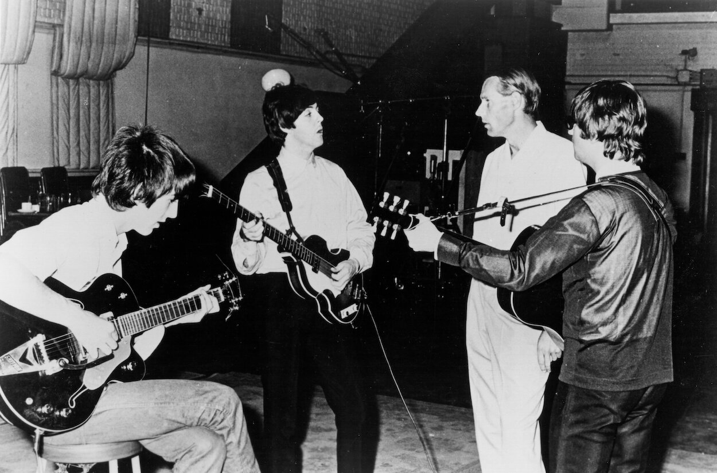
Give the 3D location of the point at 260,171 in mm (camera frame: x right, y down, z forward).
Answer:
(-463, -305, 3379)

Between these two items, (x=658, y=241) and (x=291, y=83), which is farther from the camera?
(x=291, y=83)

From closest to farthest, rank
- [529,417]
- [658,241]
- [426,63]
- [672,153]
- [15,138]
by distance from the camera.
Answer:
[658,241] < [529,417] < [15,138] < [426,63] < [672,153]

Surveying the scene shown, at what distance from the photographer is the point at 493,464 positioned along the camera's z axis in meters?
3.23

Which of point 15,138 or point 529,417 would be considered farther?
point 15,138

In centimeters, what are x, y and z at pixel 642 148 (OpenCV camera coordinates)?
(99, -31, 250)

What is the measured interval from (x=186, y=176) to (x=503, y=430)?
1756 mm

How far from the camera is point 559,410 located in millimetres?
2574

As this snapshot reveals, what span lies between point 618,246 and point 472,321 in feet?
3.56

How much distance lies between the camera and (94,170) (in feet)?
26.5

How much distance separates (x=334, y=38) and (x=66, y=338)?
9480 mm

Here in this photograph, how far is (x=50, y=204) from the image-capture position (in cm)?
660

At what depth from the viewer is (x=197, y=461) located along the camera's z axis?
2549 millimetres

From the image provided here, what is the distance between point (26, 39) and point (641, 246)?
22.2 ft

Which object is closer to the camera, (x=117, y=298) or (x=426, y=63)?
(x=117, y=298)

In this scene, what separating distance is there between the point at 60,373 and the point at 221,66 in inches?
302

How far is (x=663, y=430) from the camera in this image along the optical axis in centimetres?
466

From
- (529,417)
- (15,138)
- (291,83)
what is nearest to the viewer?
(529,417)

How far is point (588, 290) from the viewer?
2.39 metres

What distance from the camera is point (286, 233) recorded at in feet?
10.9

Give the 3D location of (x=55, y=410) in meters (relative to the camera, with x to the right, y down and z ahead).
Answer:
(-1.00, 0.58, 2.37)

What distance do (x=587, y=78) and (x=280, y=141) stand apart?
929 cm

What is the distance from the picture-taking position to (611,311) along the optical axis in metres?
2.36
